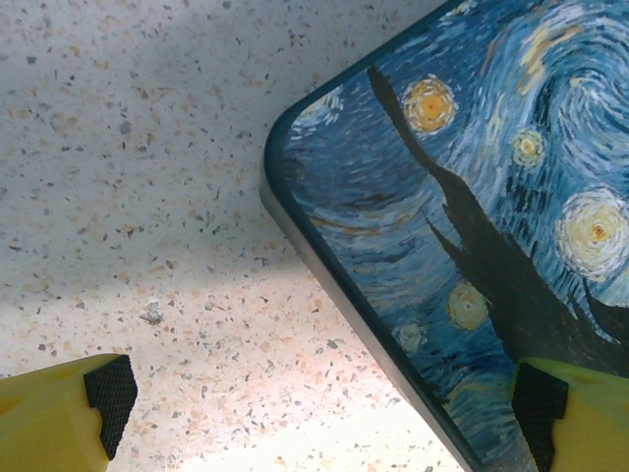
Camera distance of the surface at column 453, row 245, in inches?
about 3.7 in
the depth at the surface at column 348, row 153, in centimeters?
about 8.6 cm
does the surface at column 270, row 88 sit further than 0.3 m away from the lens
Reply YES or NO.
NO
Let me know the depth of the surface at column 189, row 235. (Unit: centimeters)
about 14.9 cm
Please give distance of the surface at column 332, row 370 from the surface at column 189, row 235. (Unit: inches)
about 3.2 in
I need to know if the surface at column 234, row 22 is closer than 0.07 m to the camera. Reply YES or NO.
NO
